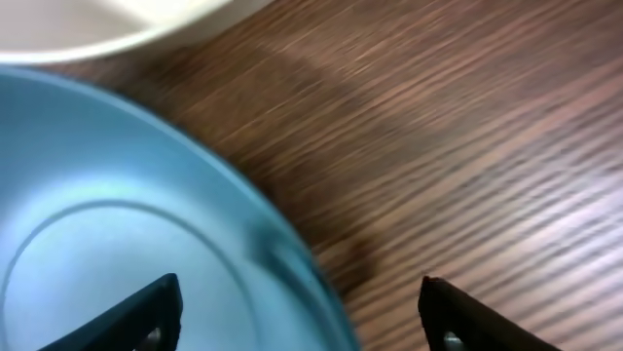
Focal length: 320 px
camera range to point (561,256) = 11.0 centimetres
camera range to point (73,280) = 13.2 centimetres
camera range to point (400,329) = 11.9 centimetres
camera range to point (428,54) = 10.7 centimetres
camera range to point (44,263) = 13.2 centimetres
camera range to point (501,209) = 11.0 centimetres
